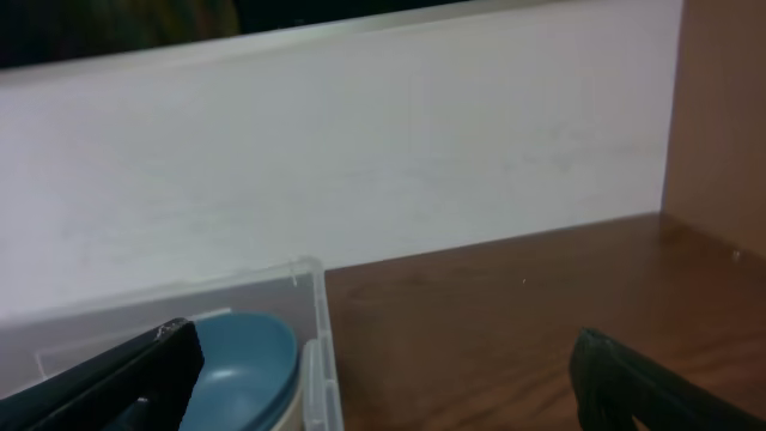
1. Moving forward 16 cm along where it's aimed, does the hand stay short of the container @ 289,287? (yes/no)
Yes.
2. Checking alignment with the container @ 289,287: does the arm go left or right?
Easy: left.
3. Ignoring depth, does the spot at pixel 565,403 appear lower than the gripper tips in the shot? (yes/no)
Yes.
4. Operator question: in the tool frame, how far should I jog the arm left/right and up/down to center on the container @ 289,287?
Go 9.6 cm to the left and 16.6 cm down.
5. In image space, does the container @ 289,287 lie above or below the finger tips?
In the image, the container @ 289,287 is above the finger tips.
